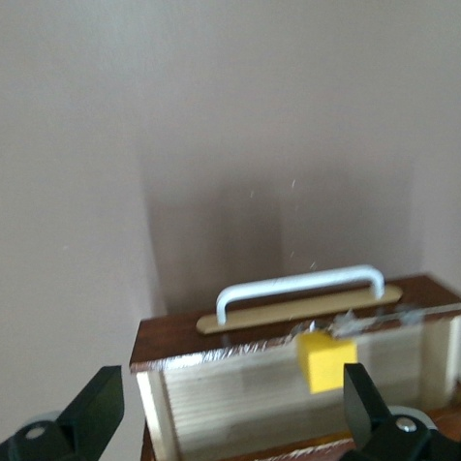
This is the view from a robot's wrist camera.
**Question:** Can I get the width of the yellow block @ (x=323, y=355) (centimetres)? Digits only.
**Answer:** 5.4

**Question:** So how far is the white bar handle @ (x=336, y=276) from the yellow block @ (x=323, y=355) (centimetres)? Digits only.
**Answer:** 7.5

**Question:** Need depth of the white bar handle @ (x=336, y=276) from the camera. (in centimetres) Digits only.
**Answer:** 35.9

